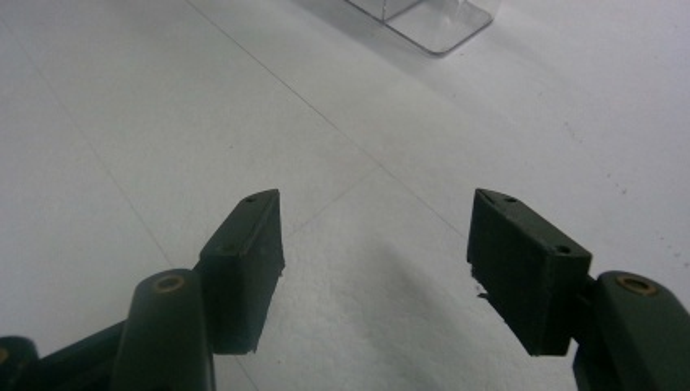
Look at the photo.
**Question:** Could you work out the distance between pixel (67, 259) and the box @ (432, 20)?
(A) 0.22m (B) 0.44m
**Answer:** A

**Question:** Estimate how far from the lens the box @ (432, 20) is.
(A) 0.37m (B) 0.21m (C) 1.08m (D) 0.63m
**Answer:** B

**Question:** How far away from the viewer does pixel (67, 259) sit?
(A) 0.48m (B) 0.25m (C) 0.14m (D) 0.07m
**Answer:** C

